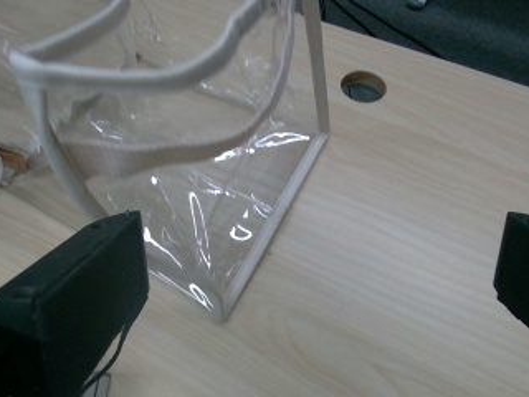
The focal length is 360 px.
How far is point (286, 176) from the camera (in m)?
0.333
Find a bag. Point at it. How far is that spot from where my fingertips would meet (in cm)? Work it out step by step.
Where the fingertips would meet: pixel (315, 219), depth ≈ 11.2 cm
Bag: pixel (177, 131), depth ≈ 35.6 cm
Forward = object depth - fingertip depth = 35.6 - 11.2 = 24.4 cm
Right of the fingertips ≈ -11.7 cm
Down from the fingertips ≈ -7.3 cm
Total distance = sqrt(forward^2 + right^2 + down^2) = sqrt(24.4^2 + (-11.7)^2 + (-7.3)^2) = 28.0 cm
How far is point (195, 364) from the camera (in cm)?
25.3
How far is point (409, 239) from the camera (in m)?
0.303
